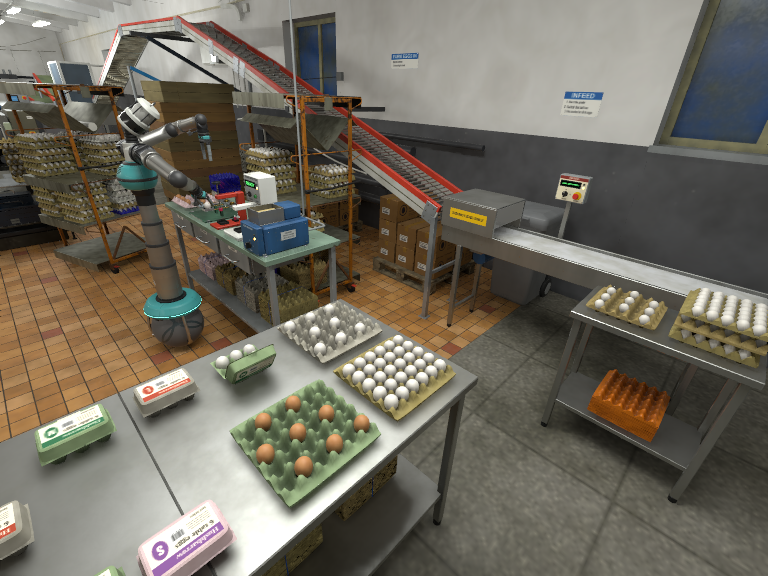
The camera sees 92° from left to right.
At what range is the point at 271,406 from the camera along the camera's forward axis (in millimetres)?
1091

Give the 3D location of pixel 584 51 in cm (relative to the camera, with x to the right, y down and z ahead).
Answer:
(160.4, -189.2, 295.5)

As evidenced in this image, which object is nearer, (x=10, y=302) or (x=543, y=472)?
(x=543, y=472)

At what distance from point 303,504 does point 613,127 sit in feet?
11.295

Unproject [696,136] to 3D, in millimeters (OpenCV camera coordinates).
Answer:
(2384, -1156, 2819)

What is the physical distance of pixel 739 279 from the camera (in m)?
2.725

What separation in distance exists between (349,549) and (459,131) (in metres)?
3.791

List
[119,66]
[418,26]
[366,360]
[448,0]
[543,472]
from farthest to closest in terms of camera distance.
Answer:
[119,66] > [418,26] > [448,0] > [543,472] > [366,360]

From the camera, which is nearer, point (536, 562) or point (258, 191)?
point (536, 562)

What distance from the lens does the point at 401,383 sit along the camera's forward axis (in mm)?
1158

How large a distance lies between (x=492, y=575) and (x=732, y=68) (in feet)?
11.575

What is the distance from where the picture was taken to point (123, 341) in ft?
9.101

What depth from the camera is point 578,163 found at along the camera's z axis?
3.232 m

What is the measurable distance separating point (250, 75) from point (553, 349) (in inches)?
158.85

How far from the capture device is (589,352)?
286.6 centimetres

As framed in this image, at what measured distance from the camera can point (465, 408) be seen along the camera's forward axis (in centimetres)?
230.3

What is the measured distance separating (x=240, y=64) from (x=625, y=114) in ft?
12.396

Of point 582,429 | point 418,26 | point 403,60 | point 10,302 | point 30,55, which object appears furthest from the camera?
point 30,55

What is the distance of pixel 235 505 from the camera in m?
0.856

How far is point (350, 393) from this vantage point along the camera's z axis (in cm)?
118.8

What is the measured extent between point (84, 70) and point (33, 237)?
8.204m

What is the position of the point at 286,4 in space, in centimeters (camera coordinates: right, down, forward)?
(-136.7, -397.4, 517.9)

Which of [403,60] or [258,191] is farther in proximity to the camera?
[403,60]
